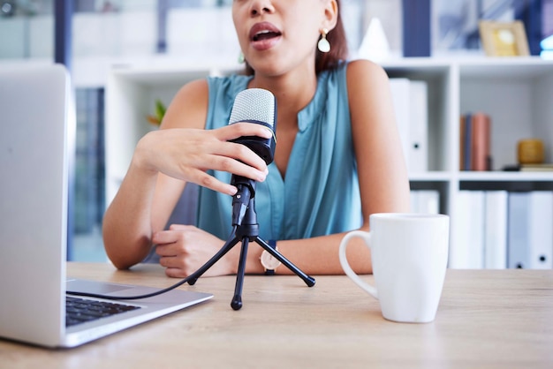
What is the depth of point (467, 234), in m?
2.068
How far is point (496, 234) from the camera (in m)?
2.047
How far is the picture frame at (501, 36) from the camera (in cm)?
234.8
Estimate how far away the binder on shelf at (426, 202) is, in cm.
217.6
